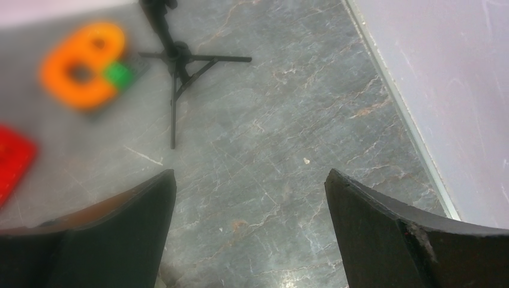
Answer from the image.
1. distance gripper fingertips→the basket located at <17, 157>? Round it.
From the fingertips, the distance to the basket located at <17, 157> comes to 37 cm.
